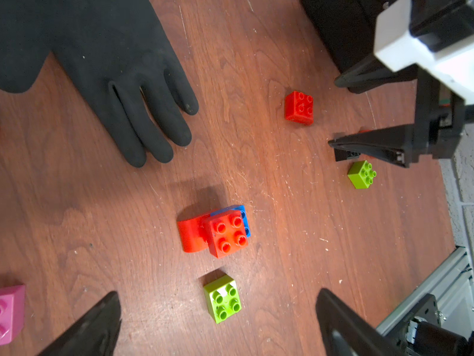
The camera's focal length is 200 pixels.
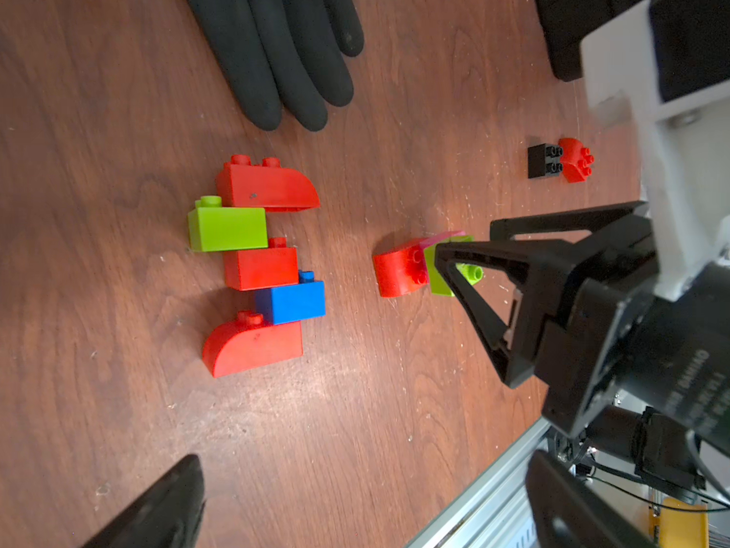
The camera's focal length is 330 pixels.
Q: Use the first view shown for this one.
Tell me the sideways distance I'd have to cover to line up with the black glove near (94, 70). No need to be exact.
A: Left 11 cm.
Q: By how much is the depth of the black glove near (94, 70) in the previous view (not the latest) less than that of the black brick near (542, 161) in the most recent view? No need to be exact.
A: 19 cm.
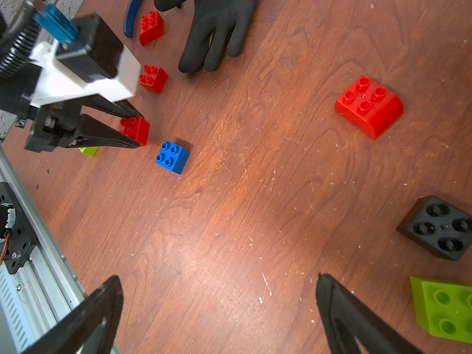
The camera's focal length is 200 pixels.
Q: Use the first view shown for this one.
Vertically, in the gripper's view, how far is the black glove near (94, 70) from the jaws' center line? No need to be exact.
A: Up 9 cm.
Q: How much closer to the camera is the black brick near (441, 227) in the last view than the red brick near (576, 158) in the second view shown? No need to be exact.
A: 26 cm.
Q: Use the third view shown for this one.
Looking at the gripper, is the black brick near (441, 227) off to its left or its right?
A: Right.
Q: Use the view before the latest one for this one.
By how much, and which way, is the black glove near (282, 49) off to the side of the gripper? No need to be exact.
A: Left 5 cm.
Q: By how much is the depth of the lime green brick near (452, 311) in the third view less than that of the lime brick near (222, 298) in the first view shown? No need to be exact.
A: 8 cm.
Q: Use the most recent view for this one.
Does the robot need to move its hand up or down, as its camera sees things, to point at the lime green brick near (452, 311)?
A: Down.
